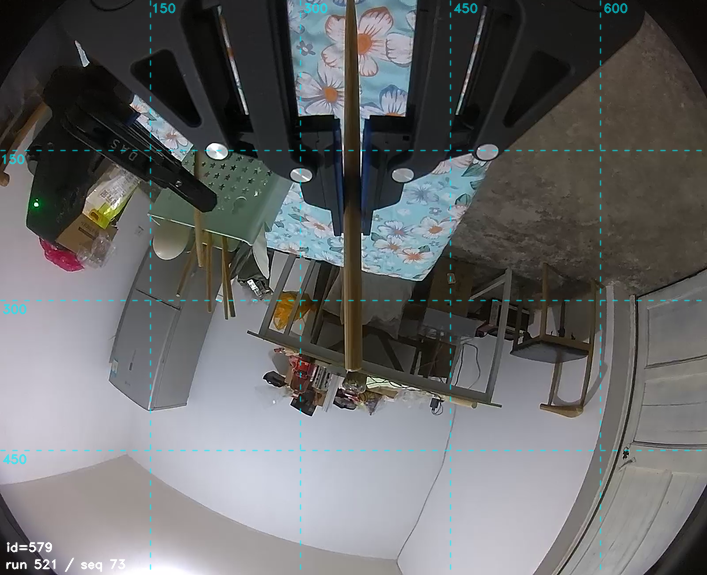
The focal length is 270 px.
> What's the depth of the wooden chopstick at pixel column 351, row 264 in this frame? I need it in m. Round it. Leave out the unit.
0.1
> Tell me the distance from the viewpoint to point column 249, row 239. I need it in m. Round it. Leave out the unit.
0.3
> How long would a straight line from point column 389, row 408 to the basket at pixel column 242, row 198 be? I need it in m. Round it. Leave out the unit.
2.3
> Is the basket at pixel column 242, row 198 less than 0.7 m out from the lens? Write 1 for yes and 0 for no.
1
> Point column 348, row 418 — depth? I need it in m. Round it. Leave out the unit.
2.2
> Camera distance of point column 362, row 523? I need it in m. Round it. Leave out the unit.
2.0
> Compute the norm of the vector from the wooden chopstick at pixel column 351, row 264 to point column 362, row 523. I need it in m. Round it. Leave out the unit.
2.9
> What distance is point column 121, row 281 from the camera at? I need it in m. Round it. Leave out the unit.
1.7
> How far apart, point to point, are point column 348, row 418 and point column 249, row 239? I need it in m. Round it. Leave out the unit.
2.3
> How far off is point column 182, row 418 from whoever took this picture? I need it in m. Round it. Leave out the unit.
2.1
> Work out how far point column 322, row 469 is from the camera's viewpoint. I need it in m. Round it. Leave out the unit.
2.1
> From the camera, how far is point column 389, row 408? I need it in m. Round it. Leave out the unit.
2.3
